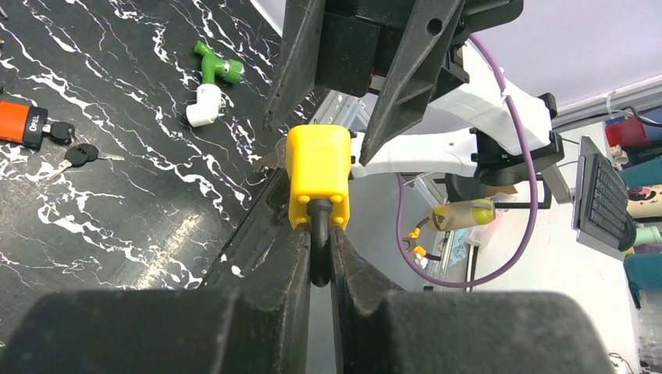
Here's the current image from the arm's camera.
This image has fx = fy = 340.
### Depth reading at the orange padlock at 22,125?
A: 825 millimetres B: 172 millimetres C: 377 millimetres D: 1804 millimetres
C

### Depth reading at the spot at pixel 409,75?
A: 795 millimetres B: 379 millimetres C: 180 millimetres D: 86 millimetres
C

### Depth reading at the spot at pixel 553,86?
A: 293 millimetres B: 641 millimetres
B

